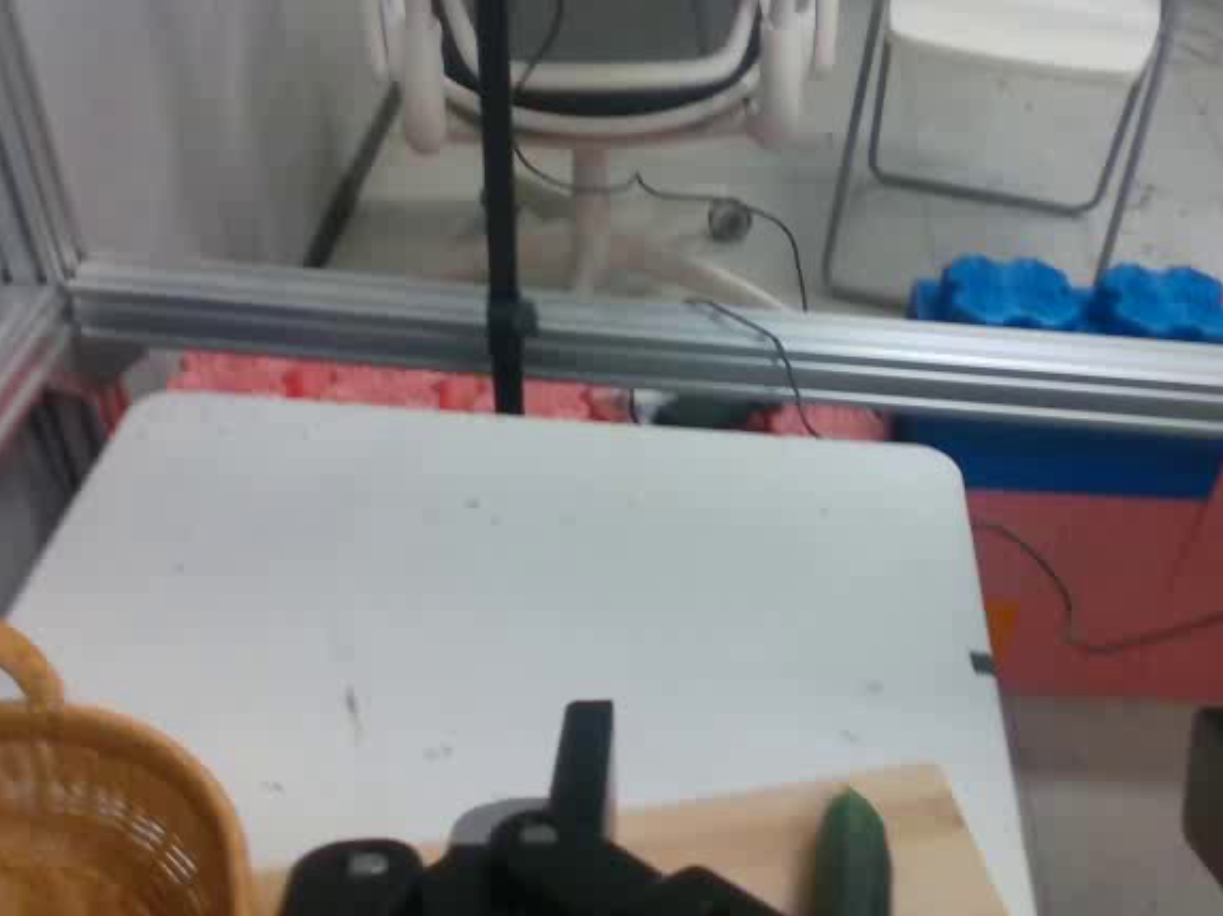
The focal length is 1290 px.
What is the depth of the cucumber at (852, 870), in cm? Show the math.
True size ≈ 3.7 cm
Edge pixels: (814, 870), (891, 870)
Apparent size = 891 - 814 = 77 px
Depth = focal length × true size / apparent size = 1290 × 3.7 / 77 = 62.0 cm
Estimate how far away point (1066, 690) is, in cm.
128.3
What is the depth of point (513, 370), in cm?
92.7
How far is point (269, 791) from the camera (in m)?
0.663
